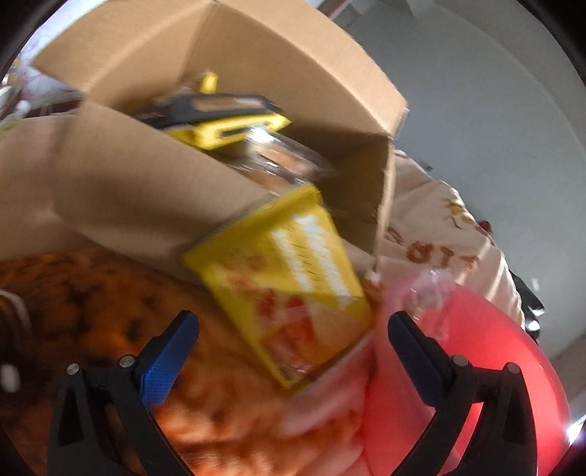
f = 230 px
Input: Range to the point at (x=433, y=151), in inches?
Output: The depth is 76.5 inches.
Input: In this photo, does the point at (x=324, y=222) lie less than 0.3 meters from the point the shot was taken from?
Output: Yes.
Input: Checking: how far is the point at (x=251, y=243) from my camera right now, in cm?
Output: 11.7 centimeters.
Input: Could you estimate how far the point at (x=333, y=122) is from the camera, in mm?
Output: Estimated at 241 millimeters.
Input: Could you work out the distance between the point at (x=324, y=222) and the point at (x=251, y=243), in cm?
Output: I'd say 4.4 centimeters.
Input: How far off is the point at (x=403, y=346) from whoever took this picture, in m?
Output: 0.085 meters from the camera.
